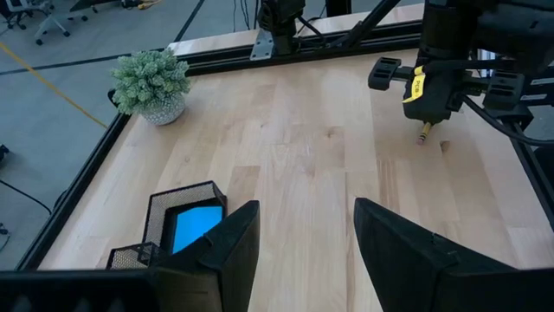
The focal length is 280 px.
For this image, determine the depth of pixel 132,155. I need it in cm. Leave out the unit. 57.3
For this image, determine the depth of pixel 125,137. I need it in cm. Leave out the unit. 61.6
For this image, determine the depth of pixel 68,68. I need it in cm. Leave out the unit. 313.0
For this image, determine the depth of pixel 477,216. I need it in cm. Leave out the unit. 34.9
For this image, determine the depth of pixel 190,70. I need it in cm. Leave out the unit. 69.6
